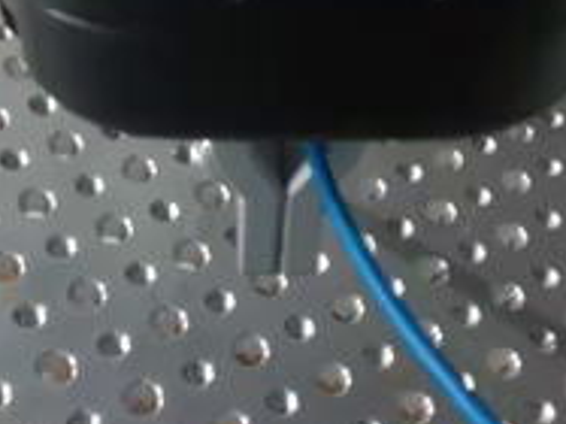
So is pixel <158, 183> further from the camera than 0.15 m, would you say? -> Yes.
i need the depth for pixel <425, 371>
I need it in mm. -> 223 mm.
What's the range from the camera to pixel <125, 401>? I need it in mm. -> I'd estimate 198 mm.
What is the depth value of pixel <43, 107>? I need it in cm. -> It's roughly 24.1 cm from the lens.
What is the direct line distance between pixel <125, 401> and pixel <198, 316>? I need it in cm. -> About 2.8 cm apart.
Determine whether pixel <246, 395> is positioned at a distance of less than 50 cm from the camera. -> Yes.
